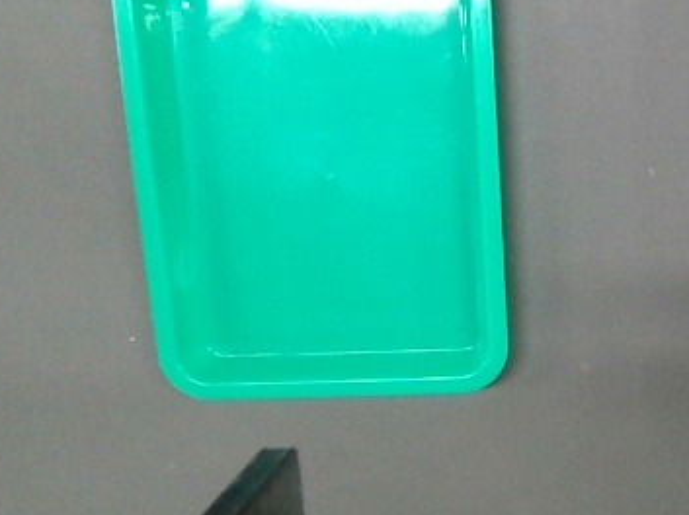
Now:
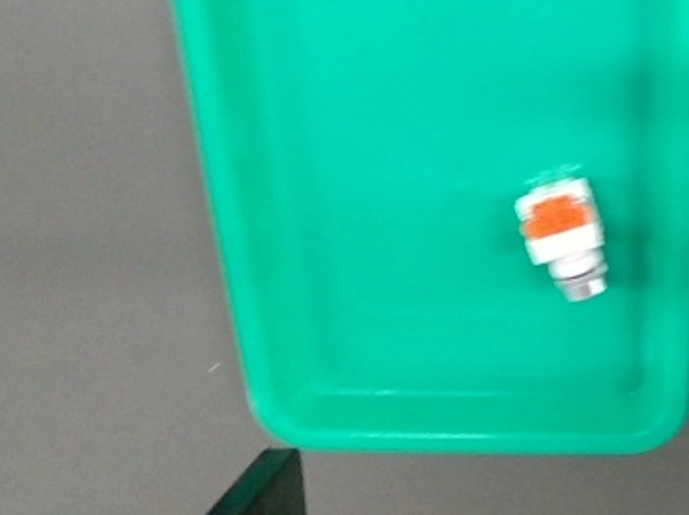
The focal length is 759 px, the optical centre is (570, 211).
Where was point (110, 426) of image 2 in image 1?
[41, 397]
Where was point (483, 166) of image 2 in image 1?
[345, 162]
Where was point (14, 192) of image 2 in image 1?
out of view
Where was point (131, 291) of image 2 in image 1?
[69, 274]
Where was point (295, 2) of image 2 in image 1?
[207, 42]
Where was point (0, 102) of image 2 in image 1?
out of view
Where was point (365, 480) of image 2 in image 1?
[255, 441]
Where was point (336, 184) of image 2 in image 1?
[234, 179]
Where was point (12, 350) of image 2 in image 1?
out of view
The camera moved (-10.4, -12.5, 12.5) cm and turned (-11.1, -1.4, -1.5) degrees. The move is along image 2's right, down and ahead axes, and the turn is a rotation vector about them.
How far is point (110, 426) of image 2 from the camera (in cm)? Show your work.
Same point in image 1: (41, 397)
Lens distortion: small
With the camera's turn undone = (41, 397) rotated by (11.1, 1.4, 1.5) degrees = (79, 232)
Disparity in y = 232 - 426 = -194 px
Pixels from centre = 232 - 211 = 21 px
Depth = (focal length · move down - pixels from centre · move ahead) / disparity = (759 · (-12.5) - 21 · 12.5) / (-194) = (-9487.5 - 262.5) / (-194) = -9750 / (-194) = 50.3 cm
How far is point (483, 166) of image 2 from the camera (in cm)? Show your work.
Same point in image 1: (345, 162)
Lens distortion: small
With the camera's turn undone = (345, 162) rotated by (11.1, 1.4, 1.5) degrees = (361, 6)
Disparity in y = 6 - 166 = -160 px
Pixels from centre = 6 - 211 = -205 px
Depth = (focal length · move down - pixels from centre · move ahead) / disparity = (759 · (-12.5) - (-205) · 12.5) / (-160) = (-9487.5 - (-2562.5)) / (-160) = -6925 / (-160) = 43.3 cm
